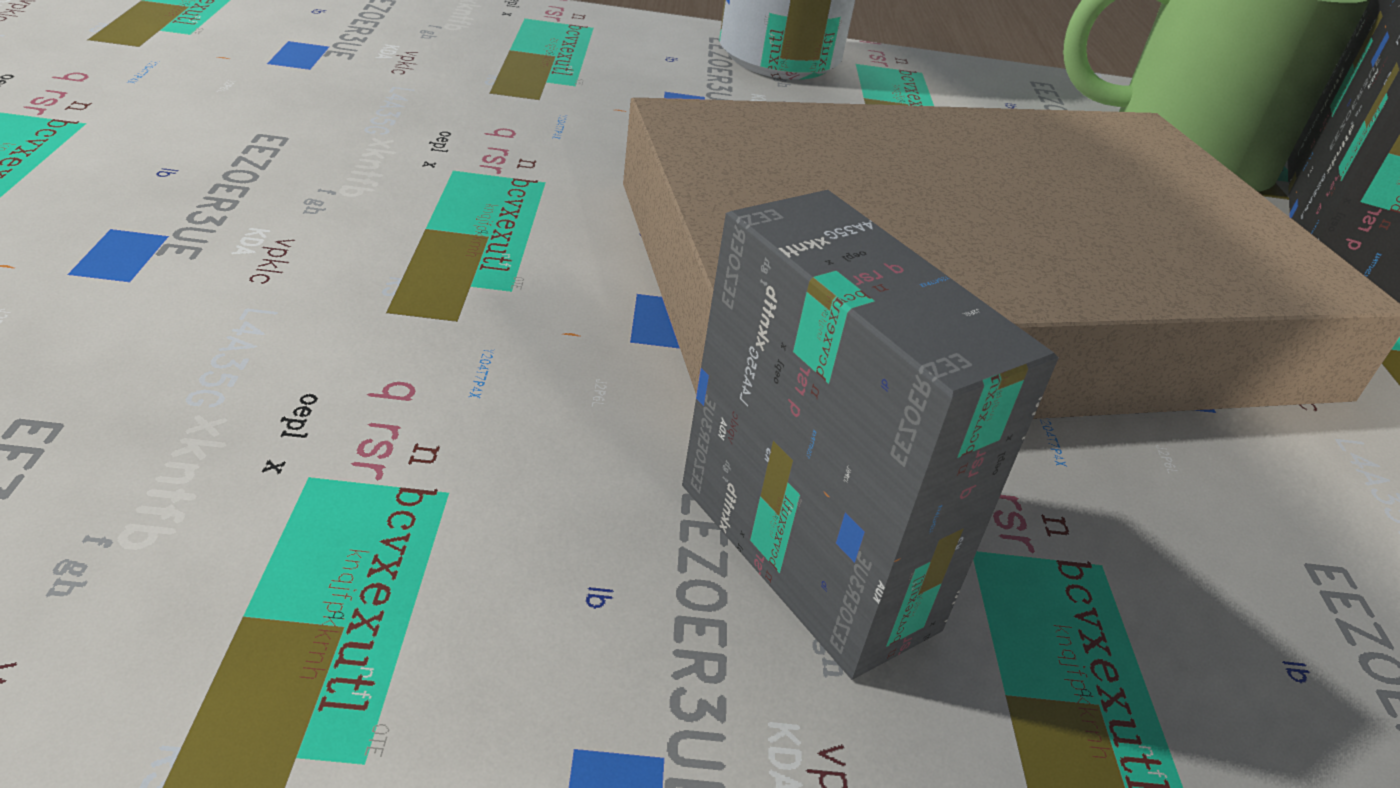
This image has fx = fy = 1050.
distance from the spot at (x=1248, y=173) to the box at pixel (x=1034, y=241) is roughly 0.196 m
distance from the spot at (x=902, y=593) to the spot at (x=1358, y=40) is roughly 0.384 m
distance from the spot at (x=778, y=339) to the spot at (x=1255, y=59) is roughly 0.325 m
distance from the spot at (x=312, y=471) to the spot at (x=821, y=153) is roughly 0.198 m
